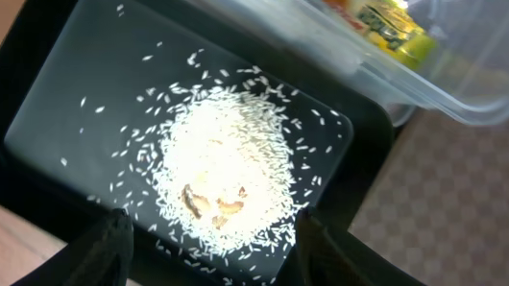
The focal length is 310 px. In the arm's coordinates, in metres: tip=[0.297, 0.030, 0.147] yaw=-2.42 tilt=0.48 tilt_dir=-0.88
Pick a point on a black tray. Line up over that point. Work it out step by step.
Black tray: pixel (45, 199)
Spot straight below the gripper: (206, 162)
Offset right in the picture ≈ -0.128 m
Offset up in the picture ≈ -0.032 m
Picture right, in the arm's axes = (cos(yaw), sin(yaw)) = (cos(-2.42), sin(-2.42)) = (-0.751, -0.661)
Picture up, in the arm's axes = (-sin(yaw), cos(yaw)) = (0.661, -0.751)
Move = offset right × picture right + offset up × picture up = -0.128 × (-0.751, -0.661) + (-0.032) × (0.661, -0.751) = (0.075, 0.109) m
Goal = tip + move = (0.297, 0.030) + (0.075, 0.109) = (0.372, 0.139) m
Distance to move = √(0.075² + 0.109²) = 0.132 m
Lined up before the move (within 0.02 m)? 0.132 ≥ 0.02, so no
